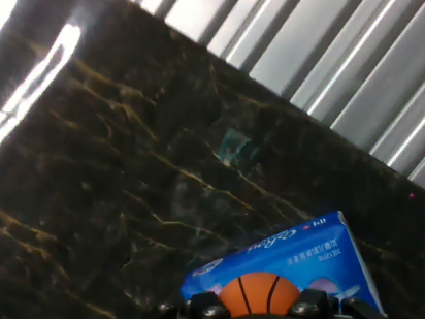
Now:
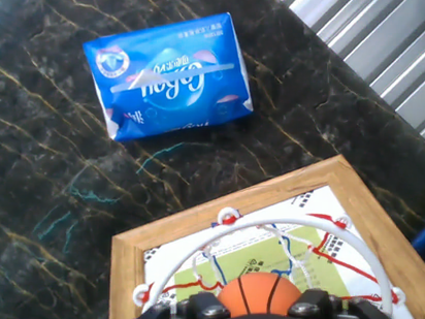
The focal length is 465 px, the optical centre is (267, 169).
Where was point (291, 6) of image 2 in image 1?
[410, 177]
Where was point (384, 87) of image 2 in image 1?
out of view
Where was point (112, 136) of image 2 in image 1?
out of view
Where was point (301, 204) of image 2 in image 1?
out of view
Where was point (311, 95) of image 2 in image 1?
out of view
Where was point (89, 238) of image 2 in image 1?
out of view
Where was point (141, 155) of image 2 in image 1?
out of view
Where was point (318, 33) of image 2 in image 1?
out of view
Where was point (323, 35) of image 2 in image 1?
out of view
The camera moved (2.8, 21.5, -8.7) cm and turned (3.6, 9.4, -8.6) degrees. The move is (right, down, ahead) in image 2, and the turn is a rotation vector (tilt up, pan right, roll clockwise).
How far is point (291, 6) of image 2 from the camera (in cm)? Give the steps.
Match in image 1: (410, 177)
Lens distortion: small
Without the rotation = (410, 177) rotated by (-3.6, -9.4, 8.6) degrees = (326, 221)
Parallax in y = 221 − 6 = 215 px
Pixels from centre = 221 − 169 = 52 px
Depth = (focal length × move down − pixels from centre × move ahead) / parallax = (465 × 21.5 − 52 × (-8.7)) / 215 = (9997.5 − (-452.4)) / 215 = 10449.9 / 215 = 48.6 cm
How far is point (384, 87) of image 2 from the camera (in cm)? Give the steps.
Match in image 1: out of view, so can't triangulate
Depth ≈ 50.8 cm
